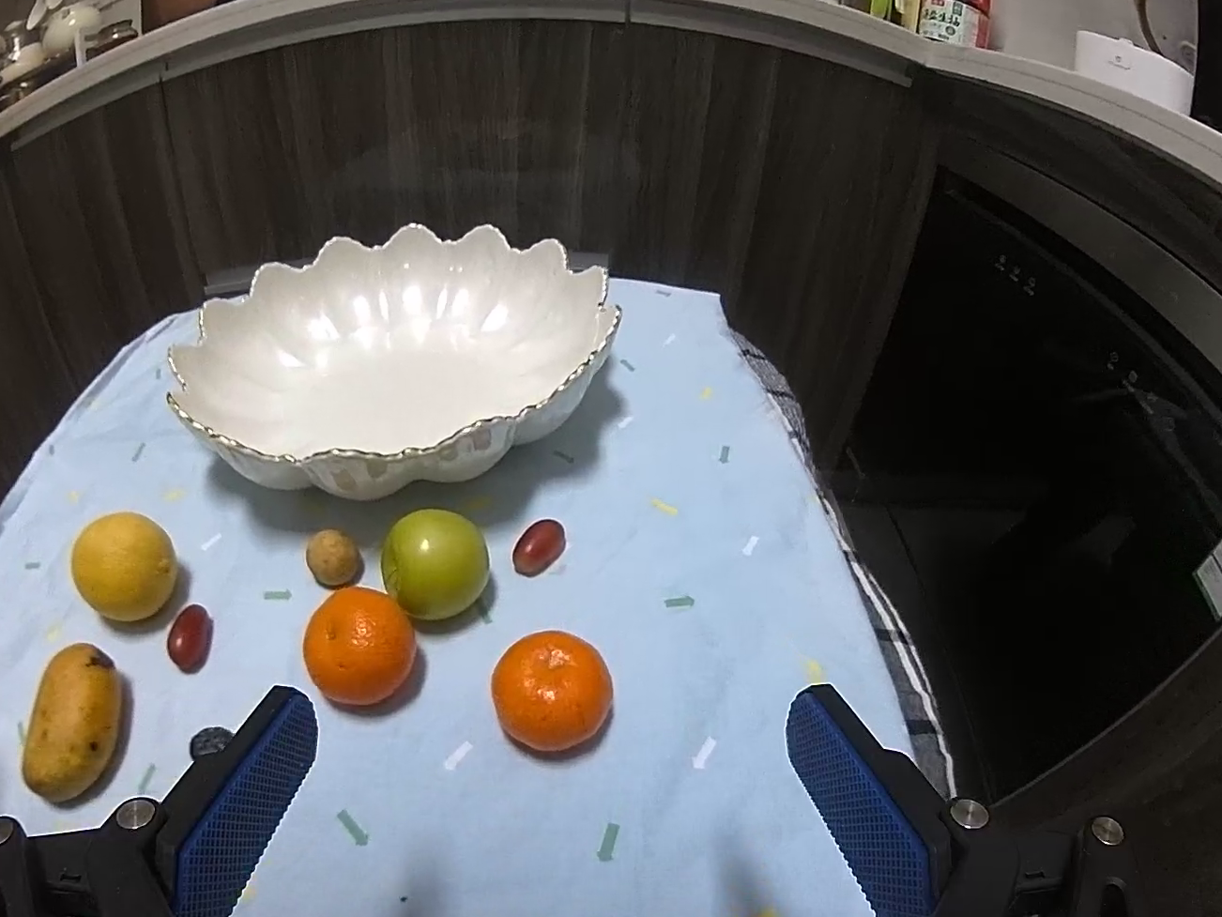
**Question:** Is it the white scalloped bowl or the green apple that's farther from the camera?
**Answer:** the white scalloped bowl

**Question:** How far do you reckon the green apple at (435, 558) is from the white scalloped bowl at (425, 351)? No need to be exact.
**Answer:** around 0.23 m

**Question:** The green apple — how wide is it in reality? No need to be exact.
**Answer:** around 0.05 m

